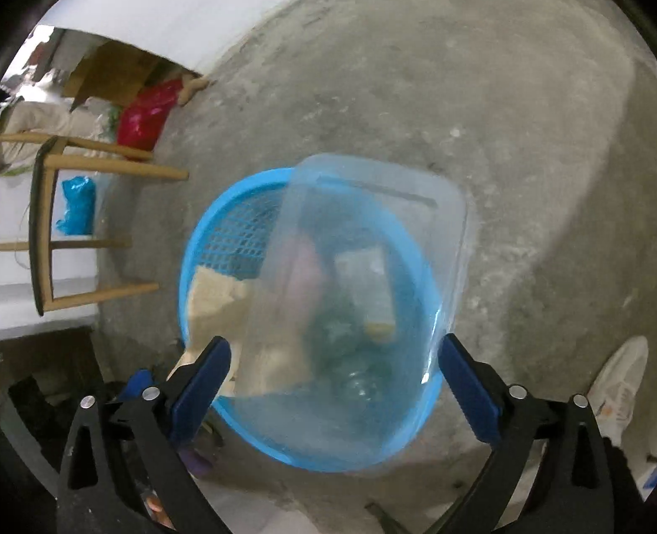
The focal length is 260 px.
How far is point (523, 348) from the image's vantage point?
243 millimetres

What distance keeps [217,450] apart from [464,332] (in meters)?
0.74

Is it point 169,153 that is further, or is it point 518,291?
point 169,153

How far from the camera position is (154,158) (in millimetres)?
657

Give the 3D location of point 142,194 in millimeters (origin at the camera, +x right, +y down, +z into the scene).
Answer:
(-647, -253, 698)

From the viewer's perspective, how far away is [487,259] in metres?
0.27

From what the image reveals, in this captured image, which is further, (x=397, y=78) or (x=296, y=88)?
(x=296, y=88)

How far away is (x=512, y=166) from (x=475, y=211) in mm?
82

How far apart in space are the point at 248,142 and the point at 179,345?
21.32 inches

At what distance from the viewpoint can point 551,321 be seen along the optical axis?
0.23 m

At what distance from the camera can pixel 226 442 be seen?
0.54m

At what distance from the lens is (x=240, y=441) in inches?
19.88

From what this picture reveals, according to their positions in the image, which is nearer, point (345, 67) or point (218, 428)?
point (345, 67)

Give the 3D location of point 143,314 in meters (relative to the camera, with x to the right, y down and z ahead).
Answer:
(-0.643, 0.163, 0.715)

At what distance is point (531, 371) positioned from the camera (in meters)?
0.23

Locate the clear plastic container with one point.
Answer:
(370, 286)

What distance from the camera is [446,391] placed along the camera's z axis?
0.29 m

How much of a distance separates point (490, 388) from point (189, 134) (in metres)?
0.76
